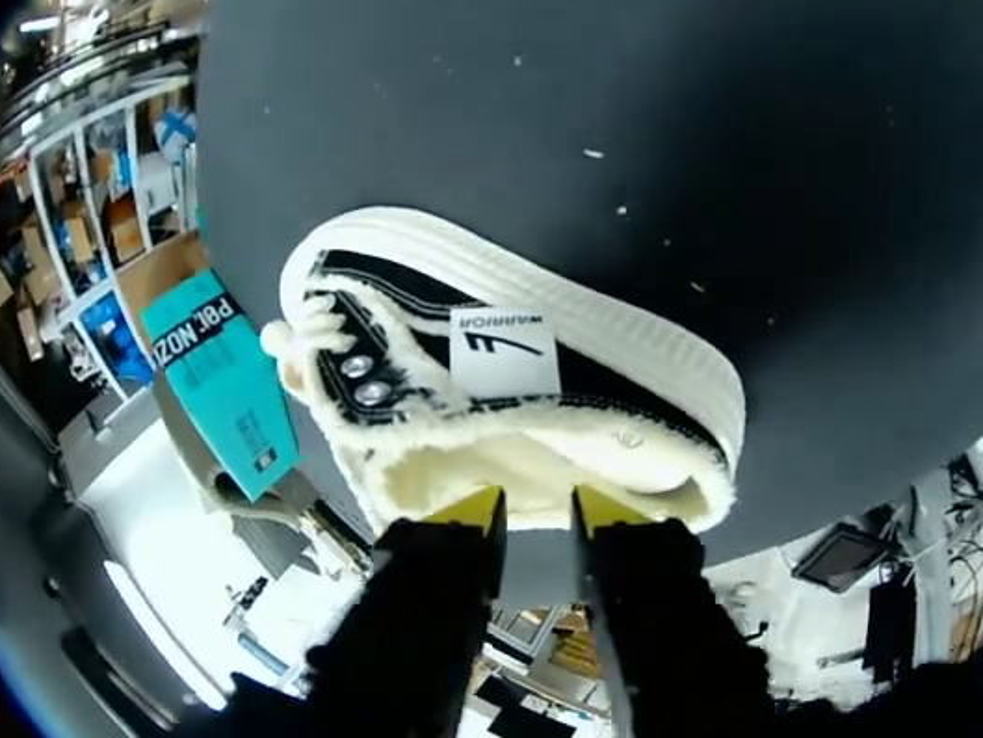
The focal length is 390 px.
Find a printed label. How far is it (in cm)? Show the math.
Pixel: (500, 348)
Endpoints: (450, 354), (556, 354)
Span in the image = 556 − 450 = 106 px
True span ≈ 3.6 cm
Depth = focal length × true span / span in the image = 390 × 3.6 / 106 = 13.2 cm
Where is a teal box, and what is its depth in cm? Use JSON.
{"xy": [220, 372], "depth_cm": 36.6}
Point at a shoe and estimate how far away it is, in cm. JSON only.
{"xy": [642, 419], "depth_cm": 11.7}
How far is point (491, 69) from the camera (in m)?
0.13
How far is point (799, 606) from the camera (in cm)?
126.0
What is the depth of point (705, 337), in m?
0.14
